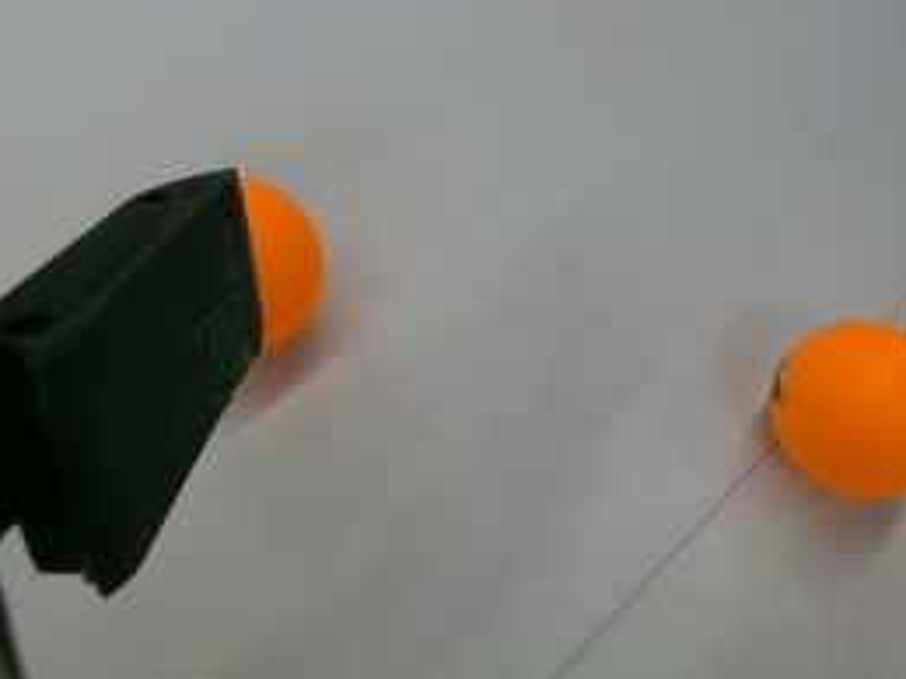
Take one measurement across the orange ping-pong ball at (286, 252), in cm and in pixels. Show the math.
Actual size ≈ 3.1 cm
Opposite edges: (277, 189), (297, 327)
Size in pixels = √((297 − 277)² + (327 − 189)²) = 139 px
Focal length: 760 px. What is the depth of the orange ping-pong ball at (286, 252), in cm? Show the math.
Distance from the camera = focal length × actual size ÷ size in pixels = 760 × 3.1 ÷ 139 = 16.9 cm
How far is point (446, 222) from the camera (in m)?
0.208
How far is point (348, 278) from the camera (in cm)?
19.4
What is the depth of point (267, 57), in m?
0.231
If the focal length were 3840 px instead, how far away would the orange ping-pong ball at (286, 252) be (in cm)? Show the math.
Distance from the camera = focal length × actual size ÷ size in pixels = 3840 × 3.1 ÷ 139 = 85.6 cm
